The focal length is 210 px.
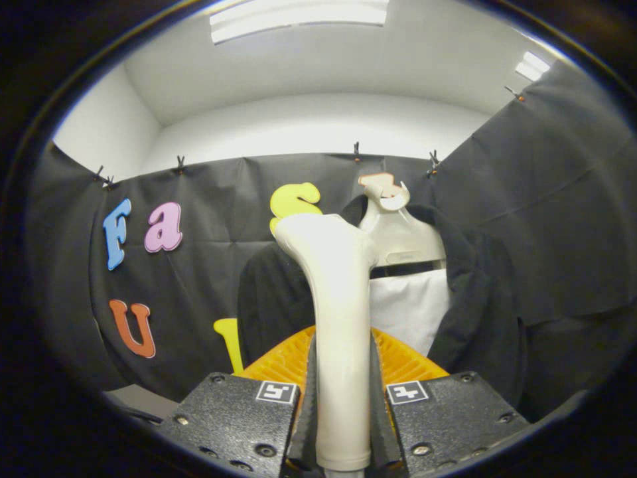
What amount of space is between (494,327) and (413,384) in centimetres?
21.9

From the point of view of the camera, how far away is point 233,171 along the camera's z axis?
2.477 ft

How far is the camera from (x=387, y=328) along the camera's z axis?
0.20m

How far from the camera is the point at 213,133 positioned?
1.01 m

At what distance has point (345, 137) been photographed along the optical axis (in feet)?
3.23

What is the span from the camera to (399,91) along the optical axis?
1.11 m

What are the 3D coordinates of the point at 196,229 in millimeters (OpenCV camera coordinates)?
(-440, -41, 675)

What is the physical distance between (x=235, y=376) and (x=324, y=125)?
1.23 meters

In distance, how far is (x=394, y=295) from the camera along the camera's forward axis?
0.21m

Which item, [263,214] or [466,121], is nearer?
[263,214]

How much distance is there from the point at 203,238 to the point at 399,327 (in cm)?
69.0

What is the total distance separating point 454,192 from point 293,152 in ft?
2.35

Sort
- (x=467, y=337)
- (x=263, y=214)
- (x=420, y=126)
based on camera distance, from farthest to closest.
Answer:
(x=420, y=126)
(x=263, y=214)
(x=467, y=337)

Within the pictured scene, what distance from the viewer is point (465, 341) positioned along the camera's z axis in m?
0.16

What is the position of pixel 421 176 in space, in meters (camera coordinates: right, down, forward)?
(0.469, -0.343, 0.878)

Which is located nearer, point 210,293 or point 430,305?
point 430,305

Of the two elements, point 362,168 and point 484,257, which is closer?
point 484,257

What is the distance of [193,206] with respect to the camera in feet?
2.28

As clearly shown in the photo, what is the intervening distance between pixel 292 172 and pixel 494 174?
0.72 metres

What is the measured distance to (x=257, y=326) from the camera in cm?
22.0

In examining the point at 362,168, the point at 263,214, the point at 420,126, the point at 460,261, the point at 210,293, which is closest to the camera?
the point at 460,261

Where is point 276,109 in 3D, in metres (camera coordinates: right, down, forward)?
(-0.299, -0.927, 1.082)

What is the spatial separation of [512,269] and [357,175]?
754mm
